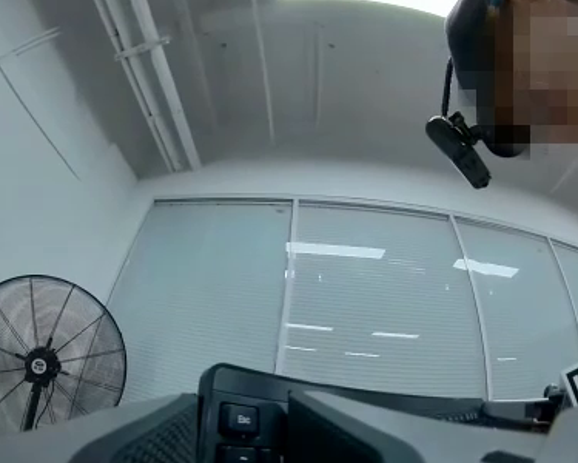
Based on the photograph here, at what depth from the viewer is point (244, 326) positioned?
983 millimetres

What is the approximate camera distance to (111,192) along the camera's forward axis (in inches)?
52.59

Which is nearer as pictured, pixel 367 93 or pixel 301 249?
pixel 301 249

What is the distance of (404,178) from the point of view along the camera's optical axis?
164.1 cm

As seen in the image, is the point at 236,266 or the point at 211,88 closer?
the point at 236,266

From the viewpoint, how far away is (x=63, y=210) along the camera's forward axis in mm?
940

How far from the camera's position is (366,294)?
1112 millimetres

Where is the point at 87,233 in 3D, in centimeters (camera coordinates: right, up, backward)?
(-120.6, 4.5, -110.2)

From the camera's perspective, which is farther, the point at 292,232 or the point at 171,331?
the point at 292,232

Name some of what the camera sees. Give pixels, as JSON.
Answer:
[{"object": "standing fan", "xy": [37, 358]}]

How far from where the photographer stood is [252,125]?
6.615 ft

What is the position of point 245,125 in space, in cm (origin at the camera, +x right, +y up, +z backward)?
(-35.0, 94.0, -201.3)

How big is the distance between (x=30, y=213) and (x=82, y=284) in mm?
525

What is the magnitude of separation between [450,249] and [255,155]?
1433mm

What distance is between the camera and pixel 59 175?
0.910 metres

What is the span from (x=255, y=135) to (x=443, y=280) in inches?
66.41

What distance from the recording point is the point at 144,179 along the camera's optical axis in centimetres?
159.8

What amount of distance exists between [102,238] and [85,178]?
40.6cm
